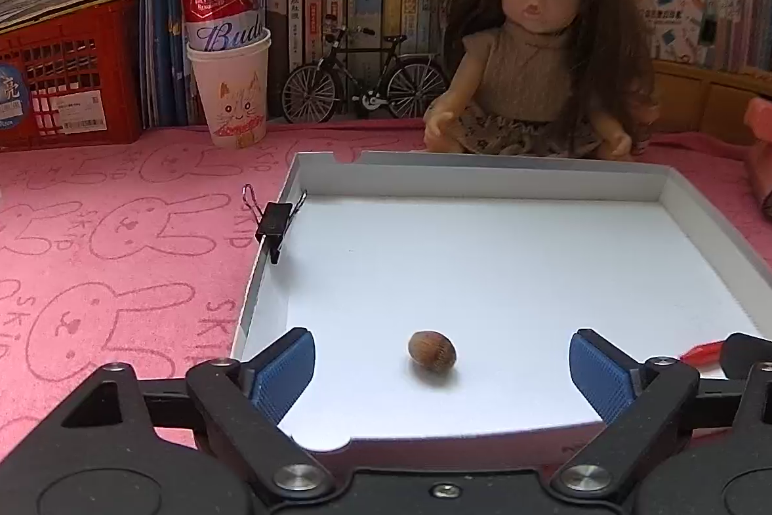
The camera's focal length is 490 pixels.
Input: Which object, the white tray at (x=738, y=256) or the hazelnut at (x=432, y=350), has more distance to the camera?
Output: the white tray
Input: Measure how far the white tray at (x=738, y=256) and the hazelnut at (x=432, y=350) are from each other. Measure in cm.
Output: 22.5 centimeters
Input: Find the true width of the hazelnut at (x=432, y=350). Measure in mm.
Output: 23 millimeters
